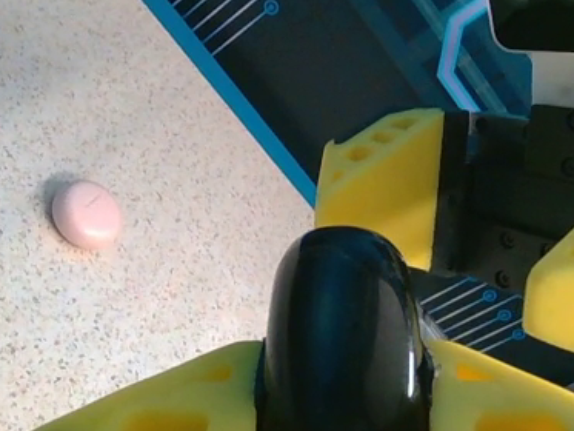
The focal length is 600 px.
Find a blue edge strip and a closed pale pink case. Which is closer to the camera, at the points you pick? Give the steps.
Blue edge strip: pixel (223, 86), depth ~ 71.2 cm
Closed pale pink case: pixel (85, 214), depth ~ 39.6 cm
Comparison: 39.6 < 71.2
Answer: closed pale pink case
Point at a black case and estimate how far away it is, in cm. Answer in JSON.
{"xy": [342, 367], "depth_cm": 6.9}
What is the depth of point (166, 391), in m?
0.075
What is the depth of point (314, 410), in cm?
6.8
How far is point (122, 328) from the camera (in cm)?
39.6
